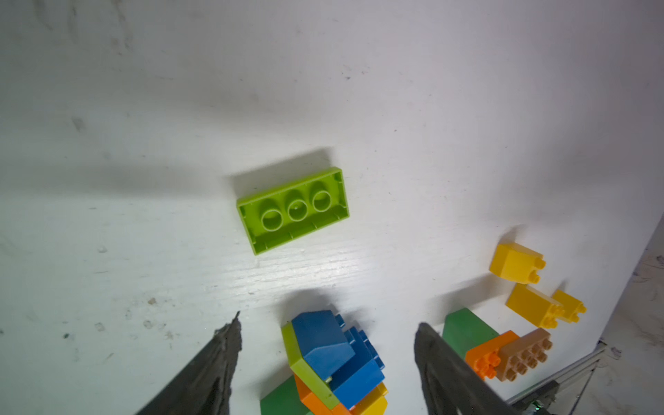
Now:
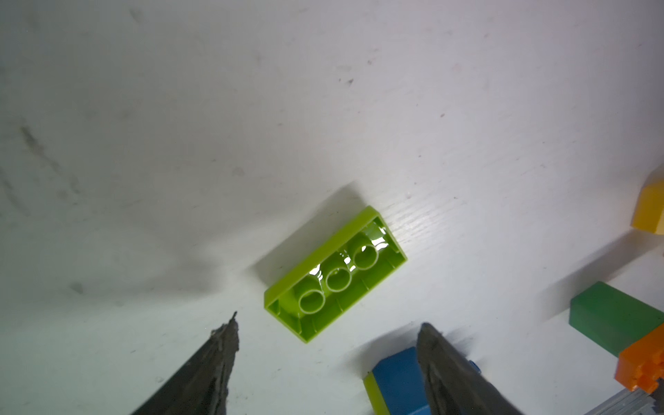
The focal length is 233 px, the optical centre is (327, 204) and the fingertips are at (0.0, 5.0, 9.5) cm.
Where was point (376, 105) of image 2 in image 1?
[358, 102]
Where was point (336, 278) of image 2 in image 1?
[295, 210]
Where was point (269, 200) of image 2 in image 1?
[267, 129]
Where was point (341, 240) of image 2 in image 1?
[308, 180]
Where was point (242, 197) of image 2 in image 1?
[249, 117]
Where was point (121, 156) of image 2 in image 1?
[176, 40]
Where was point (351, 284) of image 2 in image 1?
[305, 218]
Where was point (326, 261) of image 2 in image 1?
[293, 191]
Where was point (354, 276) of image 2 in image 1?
[309, 213]
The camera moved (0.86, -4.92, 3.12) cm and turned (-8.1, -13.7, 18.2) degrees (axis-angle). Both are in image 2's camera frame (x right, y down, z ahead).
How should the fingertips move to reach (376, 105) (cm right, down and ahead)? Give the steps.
Same point in image 1: (358, 102)
Lens distortion: small
Without the rotation = (358, 102) rotated by (8.1, 13.7, -18.2) degrees = (377, 39)
Shift in y = 39 - 105 = -66 px
Pixels from centre = 39 - 204 = -165 px
Depth = (focal length · move down - pixels from centre · move ahead) / shift = (233 · (-4.92) - (-165) · 3.12) / (-66) = (-1146.36 - (-514.8)) / (-66) = -631.56 / (-66) = 9.6 cm
Right of the camera ≈ 2.0 cm
Down from the camera ≈ -3.8 cm
From the fingertips = (right, down, depth) - fingertips = (2.0, -3.8, 9.6) - (0.0, 5.0, 9.5) = (2.0, -8.8, 0.1) cm
Is that point where the fingertips would close? no
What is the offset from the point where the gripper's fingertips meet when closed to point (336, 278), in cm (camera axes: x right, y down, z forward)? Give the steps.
Same point in image 1: (295, 210)
Lens distortion: small
Without the rotation = (295, 210) rotated by (8.1, 13.7, -18.2) degrees = (348, 178)
Shift in y = 178 - 278 = -100 px
Pixels from centre = 178 - 204 = -26 px
Depth = (focal length · move down - pixels from centre · move ahead) / shift = (233 · (-4.92) - (-26) · 3.12) / (-100) = (-1146.36 - (-81.12)) / (-100) = -1065.24 / (-100) = 10.7 cm
Right of the camera ≈ 0.4 cm
Down from the camera ≈ 3.2 cm
From the fingertips = (right, down, depth) - fingertips = (0.4, 3.2, 10.7) - (0.0, 5.0, 9.5) = (0.4, -1.8, 1.2) cm
Is that point where the fingertips would close? no
